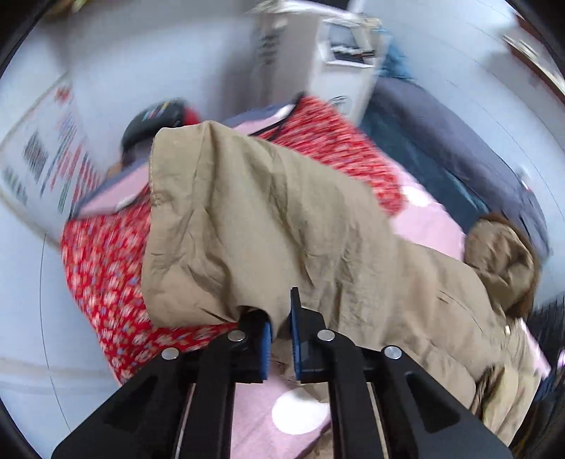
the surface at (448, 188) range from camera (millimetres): 759
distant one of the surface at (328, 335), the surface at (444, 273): surface at (444, 273)
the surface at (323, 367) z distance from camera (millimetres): 65
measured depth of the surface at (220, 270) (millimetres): 105
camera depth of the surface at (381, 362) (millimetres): 62
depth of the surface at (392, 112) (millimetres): 880
